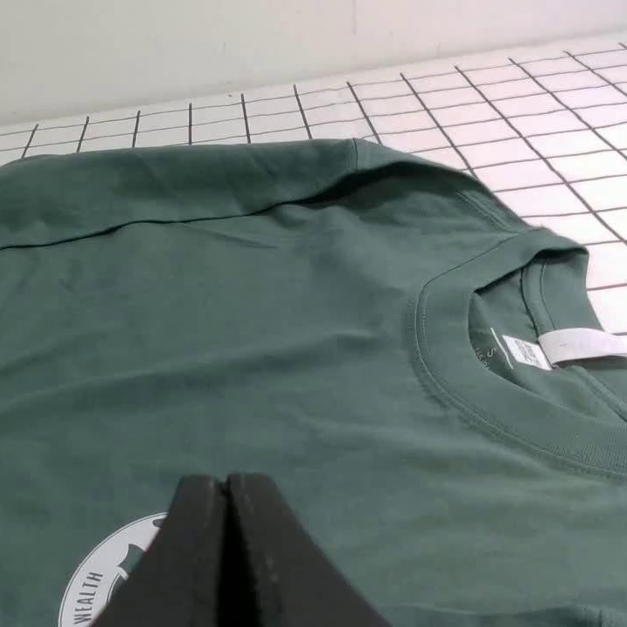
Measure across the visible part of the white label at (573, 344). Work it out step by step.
Real size ≈ 3.6 cm
Endpoints: (541, 347), (625, 340)
Apparent size = √((625 − 541)² + (347 − 340)²) = 84 px
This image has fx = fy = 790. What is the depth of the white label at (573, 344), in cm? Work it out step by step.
Distance from the camera = focal length × real size / apparent size = 790 × 3.6 / 84 = 33.9 cm
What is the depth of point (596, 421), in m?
0.32
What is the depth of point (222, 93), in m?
0.77
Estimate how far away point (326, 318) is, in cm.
40.9
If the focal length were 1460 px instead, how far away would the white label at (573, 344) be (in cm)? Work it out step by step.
Distance from the camera = focal length × real size / apparent size = 1460 × 3.6 / 84 = 62.6 cm
